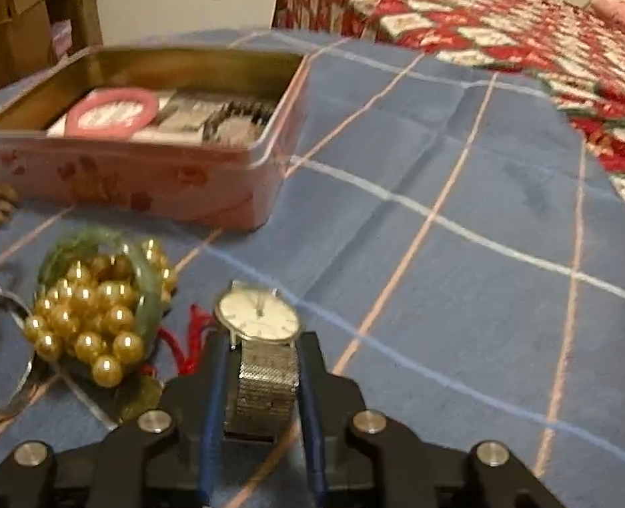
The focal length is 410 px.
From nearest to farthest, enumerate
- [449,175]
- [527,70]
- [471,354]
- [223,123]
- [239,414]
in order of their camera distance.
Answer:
[239,414]
[471,354]
[449,175]
[223,123]
[527,70]

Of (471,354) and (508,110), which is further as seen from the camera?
(508,110)

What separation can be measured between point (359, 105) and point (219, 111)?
0.111m

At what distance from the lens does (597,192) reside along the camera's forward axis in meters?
0.234

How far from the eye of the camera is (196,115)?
290 mm

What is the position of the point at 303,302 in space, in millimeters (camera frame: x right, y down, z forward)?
(-4, 21, 178)

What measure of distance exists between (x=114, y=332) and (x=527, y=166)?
0.272m

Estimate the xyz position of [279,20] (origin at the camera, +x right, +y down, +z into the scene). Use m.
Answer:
(-0.096, -0.848, 1.314)

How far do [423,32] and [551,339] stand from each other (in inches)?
20.48

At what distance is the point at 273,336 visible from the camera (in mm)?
116

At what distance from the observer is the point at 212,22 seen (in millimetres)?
1964

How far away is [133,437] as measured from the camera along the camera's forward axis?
0.068 m

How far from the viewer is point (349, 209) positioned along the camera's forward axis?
0.225 m

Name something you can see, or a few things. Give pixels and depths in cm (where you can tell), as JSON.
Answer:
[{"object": "dark bead bracelet", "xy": [236, 120]}, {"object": "open pink tin", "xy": [136, 180], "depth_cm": 19.3}, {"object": "pink bangle", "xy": [113, 113]}, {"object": "silver bangle", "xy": [7, 411]}, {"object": "silver wristwatch", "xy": [259, 314], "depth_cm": 12.2}, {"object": "red patterned quilt", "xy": [603, 67]}]

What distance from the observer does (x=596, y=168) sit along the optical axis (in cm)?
24.9

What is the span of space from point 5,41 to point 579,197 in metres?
1.269

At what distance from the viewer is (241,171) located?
18.2 cm

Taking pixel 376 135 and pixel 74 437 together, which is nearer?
pixel 74 437
